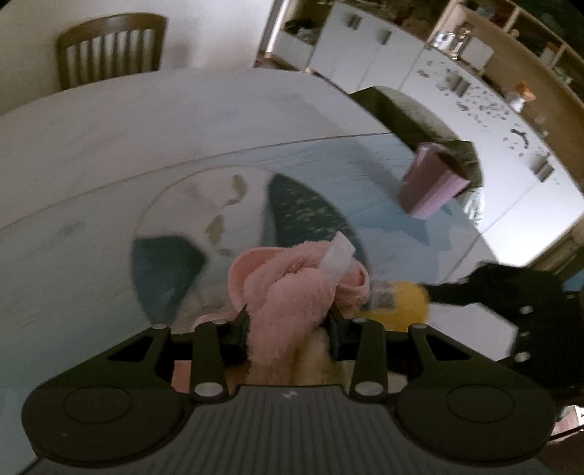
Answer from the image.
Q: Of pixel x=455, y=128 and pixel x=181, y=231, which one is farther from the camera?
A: pixel x=455, y=128
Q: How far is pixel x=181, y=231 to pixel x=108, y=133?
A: 20.3 cm
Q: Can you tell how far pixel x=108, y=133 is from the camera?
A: 28.7 cm
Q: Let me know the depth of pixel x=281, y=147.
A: 37.1 cm
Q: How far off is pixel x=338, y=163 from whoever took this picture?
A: 39.3 cm
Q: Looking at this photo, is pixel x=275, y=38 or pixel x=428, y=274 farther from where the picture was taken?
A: pixel x=275, y=38
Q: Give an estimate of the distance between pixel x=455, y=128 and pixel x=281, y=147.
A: 181.9 cm
